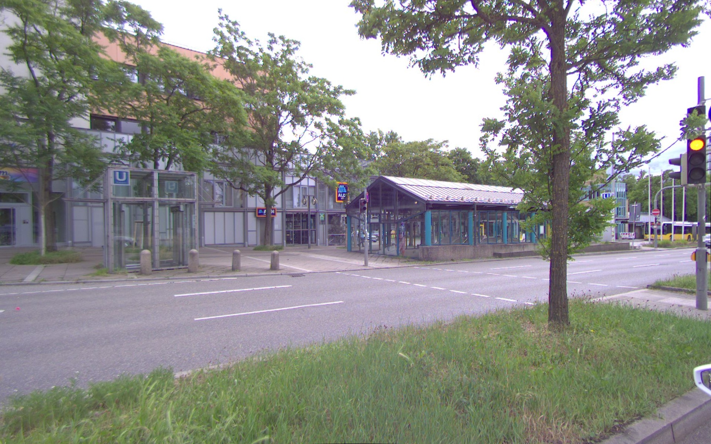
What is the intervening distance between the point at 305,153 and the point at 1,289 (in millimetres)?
25002

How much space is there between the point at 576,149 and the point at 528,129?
831 millimetres

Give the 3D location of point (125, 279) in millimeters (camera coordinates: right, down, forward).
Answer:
(-7233, 1627, 11332)

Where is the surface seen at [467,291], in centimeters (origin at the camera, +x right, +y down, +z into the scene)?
(260, 152, 865)

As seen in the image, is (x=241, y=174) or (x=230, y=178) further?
(x=230, y=178)

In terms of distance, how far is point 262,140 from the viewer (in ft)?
76.8

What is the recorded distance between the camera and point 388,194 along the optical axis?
81.0 ft

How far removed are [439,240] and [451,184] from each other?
17.7 ft

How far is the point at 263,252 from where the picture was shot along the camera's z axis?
67.3 feet

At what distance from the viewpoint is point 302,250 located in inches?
898

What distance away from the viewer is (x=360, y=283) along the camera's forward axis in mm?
10132

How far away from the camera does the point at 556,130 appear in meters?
3.99

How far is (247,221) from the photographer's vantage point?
29.7 metres

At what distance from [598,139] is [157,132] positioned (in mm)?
15474

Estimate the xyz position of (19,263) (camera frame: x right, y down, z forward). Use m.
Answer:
(-12.69, 1.40, 13.66)

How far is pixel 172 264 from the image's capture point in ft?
43.7

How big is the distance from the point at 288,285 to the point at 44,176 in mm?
16844

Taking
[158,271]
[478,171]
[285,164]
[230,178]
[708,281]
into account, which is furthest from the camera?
[230,178]

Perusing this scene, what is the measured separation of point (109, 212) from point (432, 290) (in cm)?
1078

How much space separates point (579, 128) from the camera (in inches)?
175

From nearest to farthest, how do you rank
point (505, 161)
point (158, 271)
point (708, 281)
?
point (505, 161)
point (708, 281)
point (158, 271)

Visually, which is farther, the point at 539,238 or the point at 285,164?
the point at 285,164

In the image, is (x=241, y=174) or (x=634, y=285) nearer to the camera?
(x=634, y=285)
